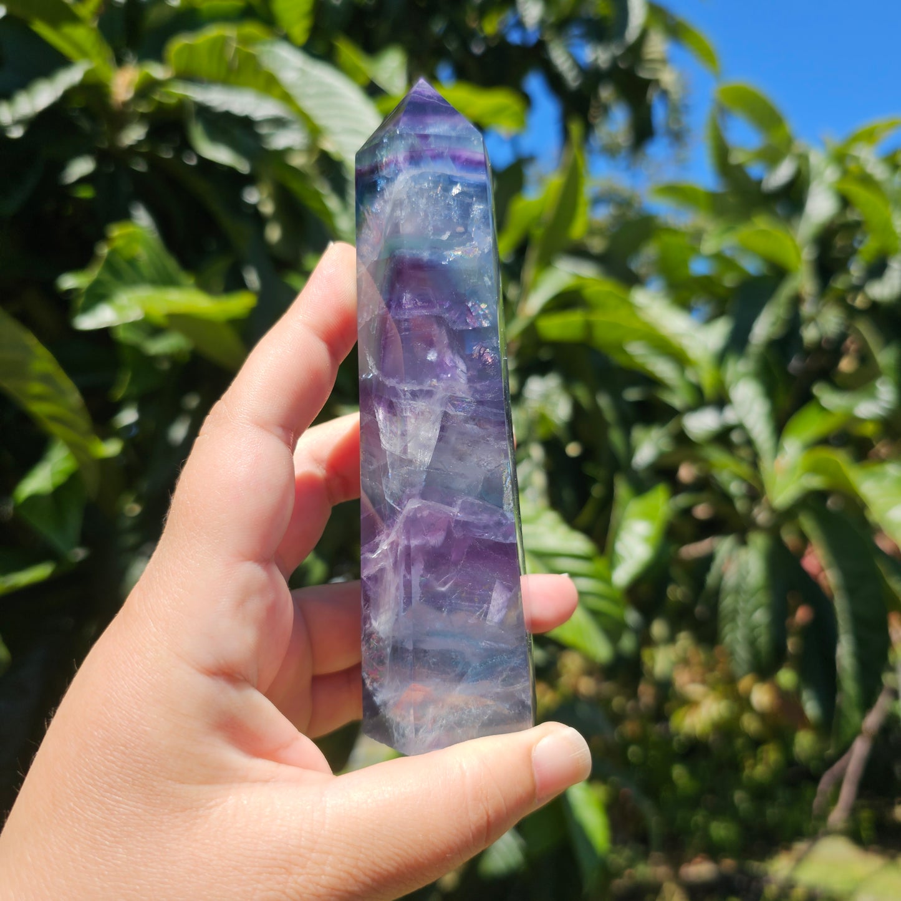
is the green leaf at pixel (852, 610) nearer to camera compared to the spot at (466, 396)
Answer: No
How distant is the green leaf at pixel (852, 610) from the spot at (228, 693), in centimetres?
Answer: Close to 60.3 centimetres.
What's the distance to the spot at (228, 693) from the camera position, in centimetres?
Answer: It's roughly 55.0 centimetres from the lens.
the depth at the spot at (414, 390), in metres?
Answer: About 0.605 metres from the camera.
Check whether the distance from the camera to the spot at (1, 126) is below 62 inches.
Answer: Yes
